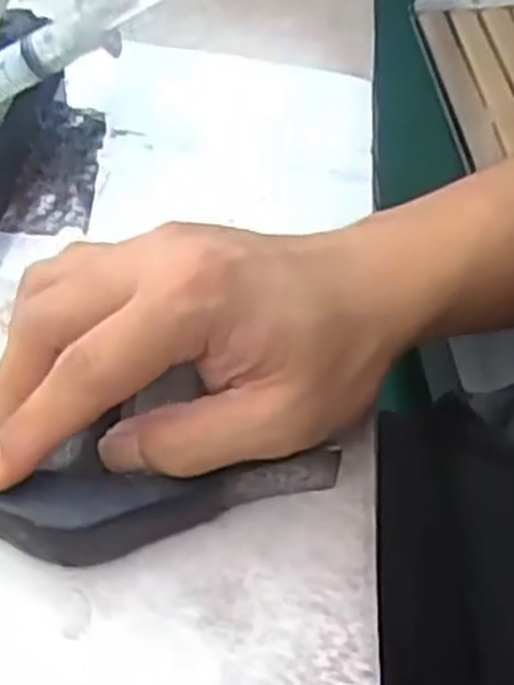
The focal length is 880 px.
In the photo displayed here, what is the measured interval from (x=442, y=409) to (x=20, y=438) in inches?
11.77

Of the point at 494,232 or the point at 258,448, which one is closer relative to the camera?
the point at 258,448

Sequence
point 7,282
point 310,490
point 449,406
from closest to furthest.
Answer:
point 310,490 < point 7,282 < point 449,406

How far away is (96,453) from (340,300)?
0.10 metres

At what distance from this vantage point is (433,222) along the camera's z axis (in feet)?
1.06

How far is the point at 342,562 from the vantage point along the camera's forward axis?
29.6cm

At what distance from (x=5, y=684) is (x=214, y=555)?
8.0cm

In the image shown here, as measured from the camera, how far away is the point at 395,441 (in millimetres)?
495

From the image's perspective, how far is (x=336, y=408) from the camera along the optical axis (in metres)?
0.29

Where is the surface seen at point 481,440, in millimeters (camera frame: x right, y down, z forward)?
(122, 55, 493)

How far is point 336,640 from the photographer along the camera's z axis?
0.28m

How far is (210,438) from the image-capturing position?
274 millimetres

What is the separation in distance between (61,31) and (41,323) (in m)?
0.12

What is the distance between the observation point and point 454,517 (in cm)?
48.8

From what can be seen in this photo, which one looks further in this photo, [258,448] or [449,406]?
[449,406]

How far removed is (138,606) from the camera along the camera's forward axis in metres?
0.28

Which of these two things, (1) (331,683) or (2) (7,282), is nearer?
(1) (331,683)

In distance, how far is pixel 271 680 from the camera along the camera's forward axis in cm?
26.7

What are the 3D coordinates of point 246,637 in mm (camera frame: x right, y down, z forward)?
(-3, 95, 275)

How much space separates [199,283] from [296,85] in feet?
0.78

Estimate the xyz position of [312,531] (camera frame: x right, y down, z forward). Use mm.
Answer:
(19, 66, 302)

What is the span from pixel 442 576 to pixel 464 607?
0.02 metres

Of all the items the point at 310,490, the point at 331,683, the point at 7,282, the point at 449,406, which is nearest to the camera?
the point at 331,683
